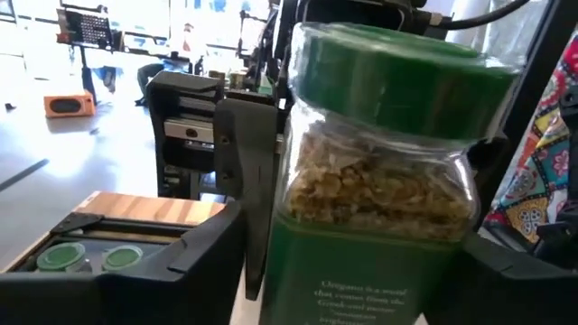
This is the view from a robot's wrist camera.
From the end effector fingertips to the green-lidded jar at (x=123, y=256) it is 0.336m.
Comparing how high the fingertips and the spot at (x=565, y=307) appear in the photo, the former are higher.
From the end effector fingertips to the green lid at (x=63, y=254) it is 0.375m.
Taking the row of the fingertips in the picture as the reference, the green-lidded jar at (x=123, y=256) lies below it.
